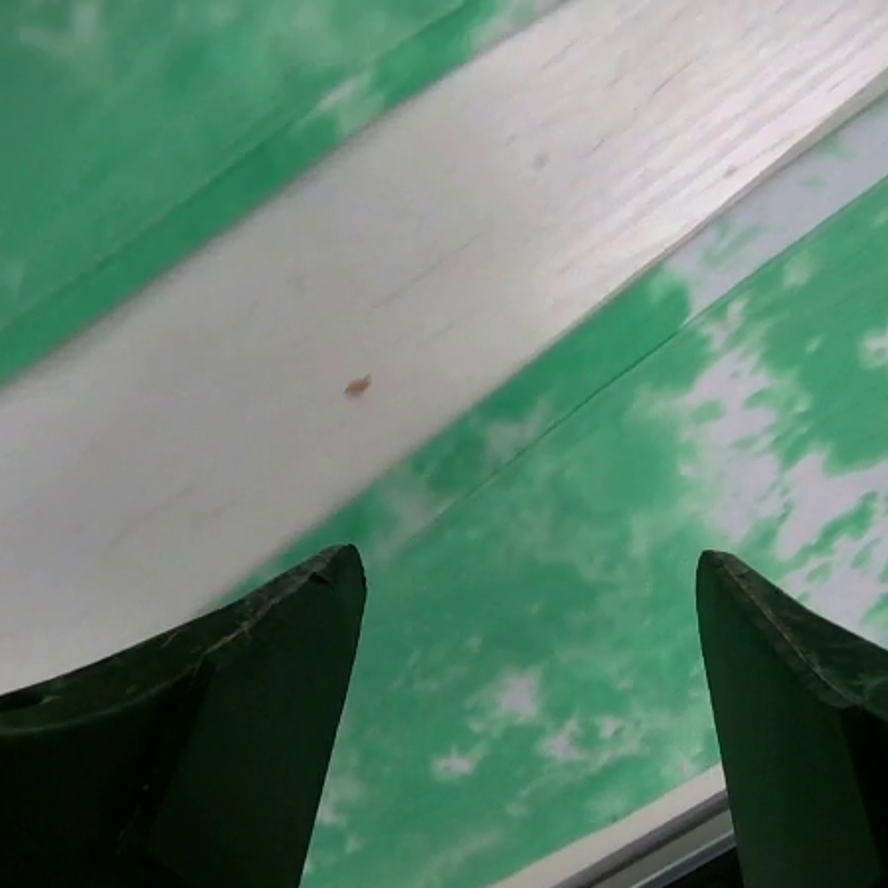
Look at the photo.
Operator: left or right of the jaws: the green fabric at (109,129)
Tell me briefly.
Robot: The green fabric at (109,129)? left.
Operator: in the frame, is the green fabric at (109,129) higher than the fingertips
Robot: Yes.
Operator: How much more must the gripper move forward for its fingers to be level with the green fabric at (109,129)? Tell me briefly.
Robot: 3.0 inches in the pointing direction.
